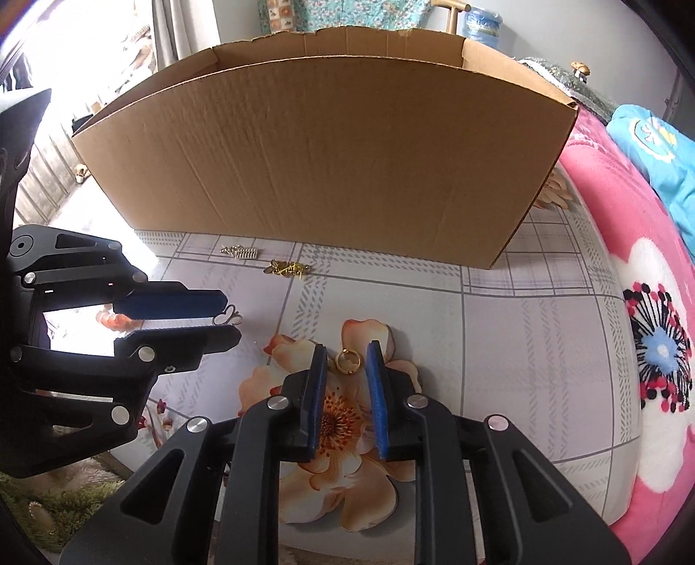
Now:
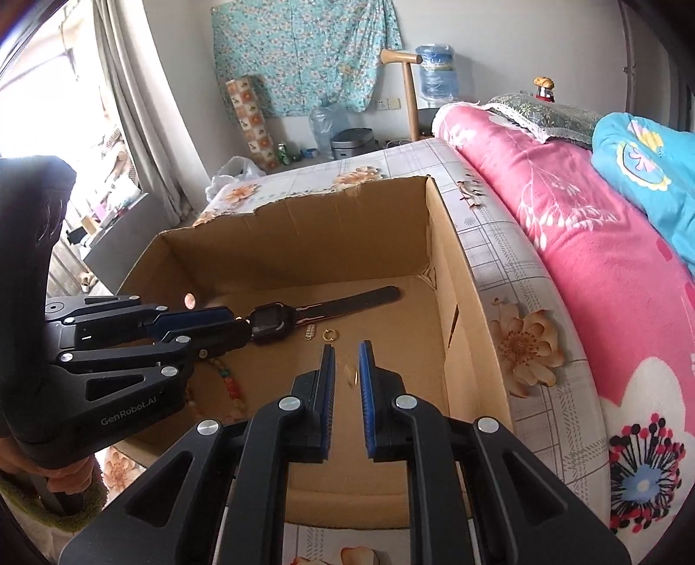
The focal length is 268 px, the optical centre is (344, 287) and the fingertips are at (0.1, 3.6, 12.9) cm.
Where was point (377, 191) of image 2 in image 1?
[423, 38]
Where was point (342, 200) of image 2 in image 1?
[394, 37]
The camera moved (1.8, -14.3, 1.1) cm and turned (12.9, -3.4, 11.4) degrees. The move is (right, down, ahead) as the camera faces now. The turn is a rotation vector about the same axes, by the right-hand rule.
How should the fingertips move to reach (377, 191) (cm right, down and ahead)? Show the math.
Match in image 1: (423, 38)
Lens distortion: too large to triangulate
Depth by eye ≈ 21.2 cm
Right of the camera ≈ 2.8 cm
Down from the camera ≈ -8.0 cm
Offset = (right, down, depth) − fingertips = (2.8, -8.0, 21.2) − (0.1, 3.6, 12.9) = (2.7, -11.6, 8.3) cm
Between the fingers? no
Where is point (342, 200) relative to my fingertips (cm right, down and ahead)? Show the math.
Match in image 1: (394, 37)
Lens distortion: too large to triangulate
Depth by eye ≈ 22.2 cm
Right of the camera ≈ -0.1 cm
Down from the camera ≈ -7.5 cm
Offset = (right, down, depth) − fingertips = (-0.1, -7.5, 22.2) − (0.1, 3.6, 12.9) = (-0.2, -11.1, 9.3) cm
Between the fingers? no
